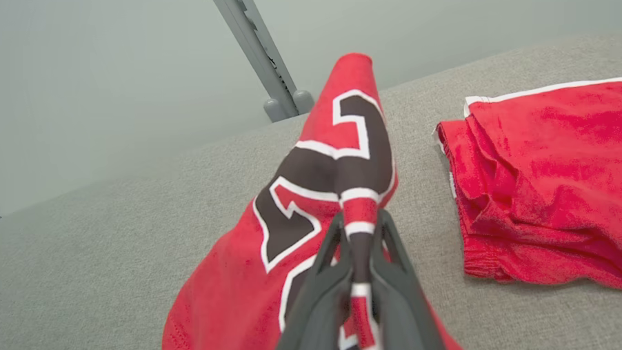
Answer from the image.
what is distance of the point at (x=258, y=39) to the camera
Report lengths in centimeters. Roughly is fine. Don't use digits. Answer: Seventy centimetres
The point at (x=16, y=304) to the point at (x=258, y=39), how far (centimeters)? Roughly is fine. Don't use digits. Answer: Fifty-five centimetres
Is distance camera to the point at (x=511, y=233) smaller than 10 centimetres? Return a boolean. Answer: False
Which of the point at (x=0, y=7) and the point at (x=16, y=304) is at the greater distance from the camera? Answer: The point at (x=0, y=7)
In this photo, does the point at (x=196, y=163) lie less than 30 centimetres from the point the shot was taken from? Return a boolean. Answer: False
